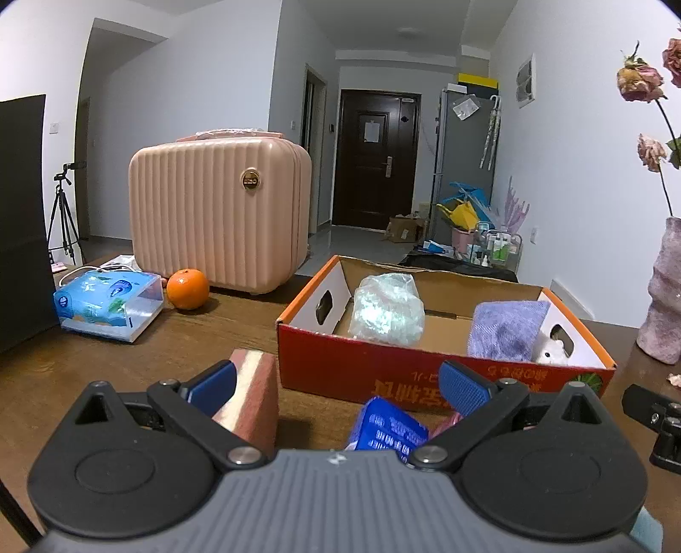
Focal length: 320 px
sensor-to-surface at (447, 51) distance: 3.19m
lens-to-surface at (185, 431) distance: 0.07m
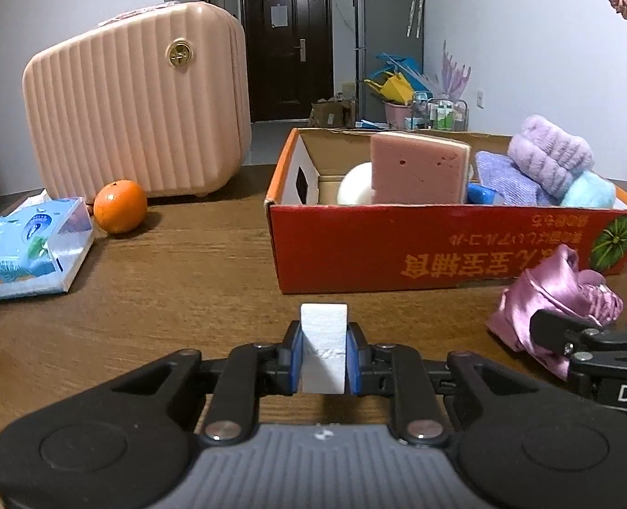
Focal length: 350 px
sensor-to-surface at (264, 355) distance: 0.11m
lens-to-surface at (302, 98) distance: 4.28m
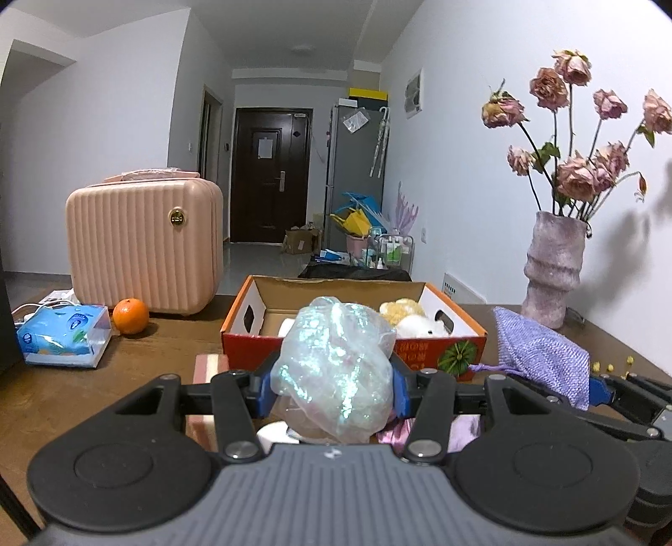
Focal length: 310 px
sensor-to-surface at (463, 192) distance: 1.40m
lens-to-surface at (443, 154) distance: 1.61m
